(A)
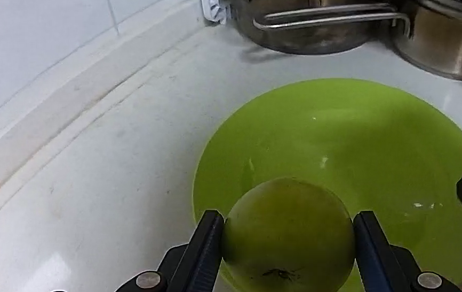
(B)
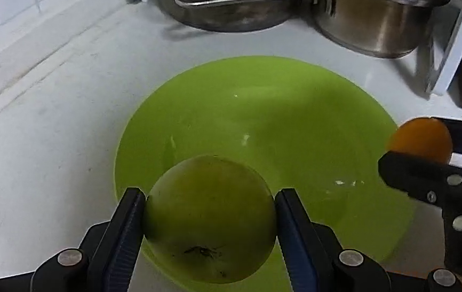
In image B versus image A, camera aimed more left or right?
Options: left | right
right
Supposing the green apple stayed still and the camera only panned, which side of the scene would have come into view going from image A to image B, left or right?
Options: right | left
right
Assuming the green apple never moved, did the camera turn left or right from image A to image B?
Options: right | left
right
